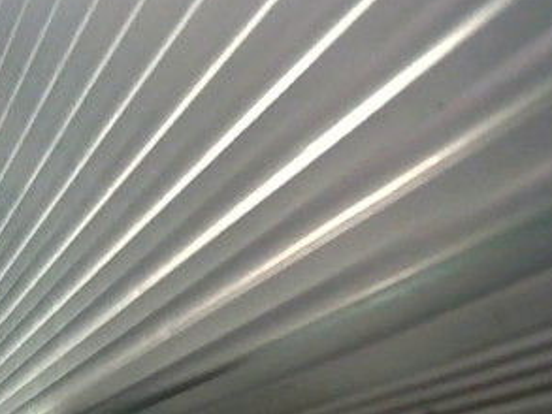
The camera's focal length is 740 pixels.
What depth would a depth sensor at the camera report for the spot at pixel x=78, y=111, in inches?
Answer: Roughly 3.5 inches from the viewpoint.
is the spot at pixel x=115, y=315 more distant from the lens than the spot at pixel x=326, y=354
Answer: yes
Could you estimate how far the spot at pixel x=151, y=335 is from the camera, in inches?
Answer: About 3.3 inches.
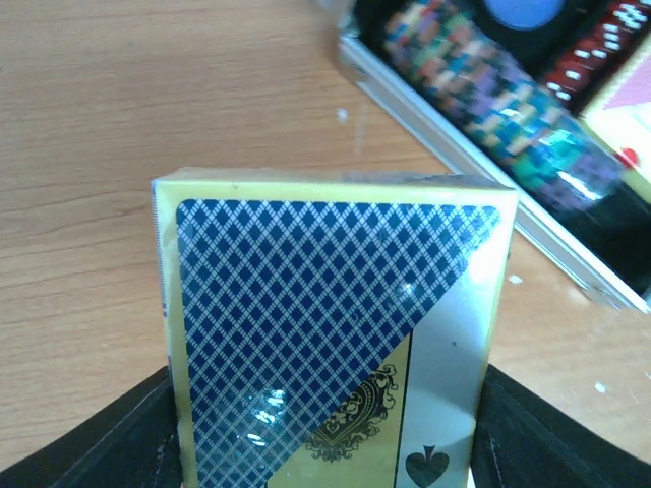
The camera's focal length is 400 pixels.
What depth would a depth sensor at the camera report for the spot at pixel x=582, y=317, in inches?
Answer: Roughly 9.0 inches from the viewpoint.
is the spot at pixel x=559, y=137 more distant from the lens than the spot at pixel x=306, y=125
Answer: no
Could you estimate how far the spot at pixel x=299, y=346 is from the camera, in inches?
Answer: About 3.0 inches.
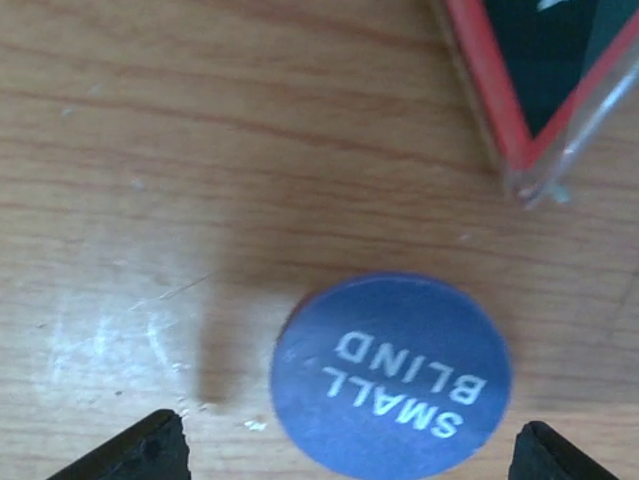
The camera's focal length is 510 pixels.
What depth would a depth sensor at the camera report for the spot at pixel x=305, y=354, in inches?
Answer: Roughly 3.8 inches from the viewpoint.
Could you estimate how far the spot at pixel x=56, y=331 is from the camera, in inches?
Answer: About 4.1 inches.
